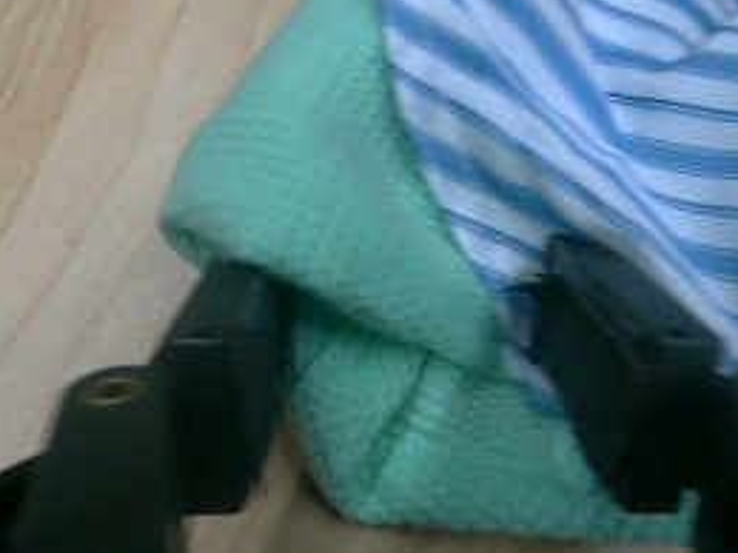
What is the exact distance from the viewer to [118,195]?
12.0 cm

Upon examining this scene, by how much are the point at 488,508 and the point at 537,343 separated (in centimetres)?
2.6

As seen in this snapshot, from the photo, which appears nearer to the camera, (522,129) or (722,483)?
(722,483)

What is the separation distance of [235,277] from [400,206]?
2.6cm

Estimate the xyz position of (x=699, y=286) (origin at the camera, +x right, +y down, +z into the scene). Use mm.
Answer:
(50, 2, 93)

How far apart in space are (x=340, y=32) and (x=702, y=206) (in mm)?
63

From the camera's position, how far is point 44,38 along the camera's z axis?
0.436ft

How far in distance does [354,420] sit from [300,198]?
33mm

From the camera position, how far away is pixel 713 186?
0.320 feet

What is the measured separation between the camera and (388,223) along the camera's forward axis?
0.293 ft

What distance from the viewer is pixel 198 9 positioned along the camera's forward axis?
0.14 m

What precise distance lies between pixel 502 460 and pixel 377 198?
42 millimetres

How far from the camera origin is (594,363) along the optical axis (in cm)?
7.7

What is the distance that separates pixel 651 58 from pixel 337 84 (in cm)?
5.6

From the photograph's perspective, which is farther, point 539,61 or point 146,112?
point 146,112

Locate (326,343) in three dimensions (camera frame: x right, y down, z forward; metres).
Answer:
(-0.006, 0.010, 0.092)

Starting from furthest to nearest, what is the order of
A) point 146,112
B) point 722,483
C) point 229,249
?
point 146,112, point 229,249, point 722,483

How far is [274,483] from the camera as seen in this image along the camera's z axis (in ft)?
0.33

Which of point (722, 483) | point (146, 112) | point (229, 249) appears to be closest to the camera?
point (722, 483)

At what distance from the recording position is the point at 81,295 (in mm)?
112

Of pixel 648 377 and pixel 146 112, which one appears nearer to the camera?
pixel 648 377

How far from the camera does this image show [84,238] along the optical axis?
4.57 inches

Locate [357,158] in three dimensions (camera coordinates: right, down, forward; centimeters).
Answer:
(-0.2, -1.7, 9.2)
